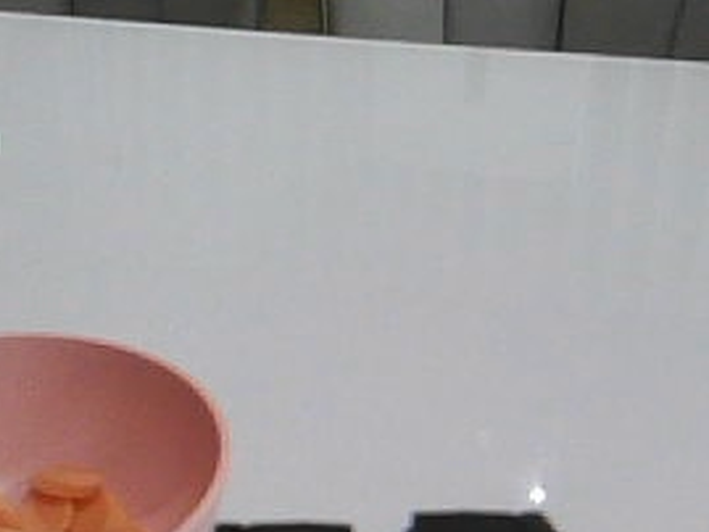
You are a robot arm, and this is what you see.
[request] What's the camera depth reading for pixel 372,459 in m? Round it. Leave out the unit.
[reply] 0.45
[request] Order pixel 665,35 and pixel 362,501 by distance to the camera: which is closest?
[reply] pixel 362,501
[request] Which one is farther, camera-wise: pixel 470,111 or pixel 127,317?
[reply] pixel 470,111
